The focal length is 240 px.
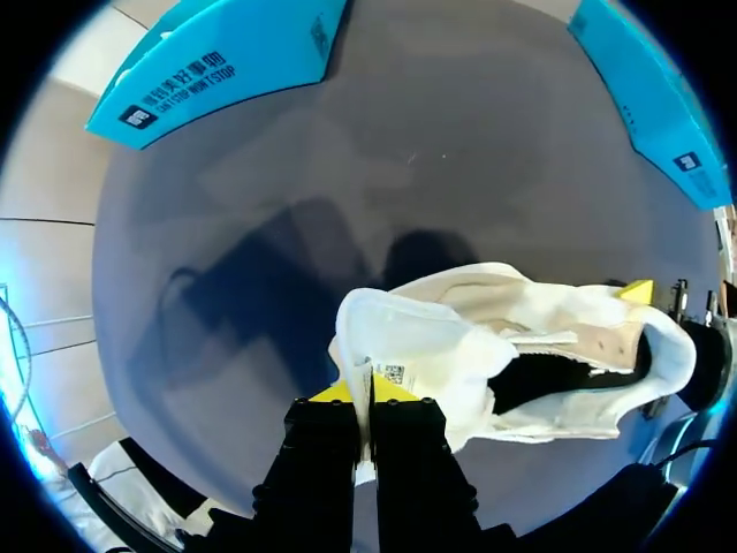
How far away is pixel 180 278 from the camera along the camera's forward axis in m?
0.219

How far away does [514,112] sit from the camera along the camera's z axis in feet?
0.524

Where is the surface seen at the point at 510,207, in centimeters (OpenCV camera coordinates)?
(11.8, -6.1, 16.7)

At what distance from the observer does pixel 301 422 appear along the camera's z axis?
7.4 centimetres

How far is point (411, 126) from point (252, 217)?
6.42 inches

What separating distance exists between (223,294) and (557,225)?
0.316 m

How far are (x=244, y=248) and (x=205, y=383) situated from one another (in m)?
0.167

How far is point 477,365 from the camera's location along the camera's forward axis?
0.129 metres

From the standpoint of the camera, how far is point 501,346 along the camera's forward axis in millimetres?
129

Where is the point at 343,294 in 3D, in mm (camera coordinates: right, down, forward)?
(-18, 10, 191)

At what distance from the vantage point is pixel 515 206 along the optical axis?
0.167 meters

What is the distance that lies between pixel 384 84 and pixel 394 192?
0.395 ft

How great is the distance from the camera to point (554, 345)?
127 mm

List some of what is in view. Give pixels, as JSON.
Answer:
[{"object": "tongue", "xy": [380, 333]}]

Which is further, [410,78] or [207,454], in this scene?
[207,454]

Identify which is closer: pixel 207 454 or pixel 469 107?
pixel 469 107

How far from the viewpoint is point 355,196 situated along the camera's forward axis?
186mm
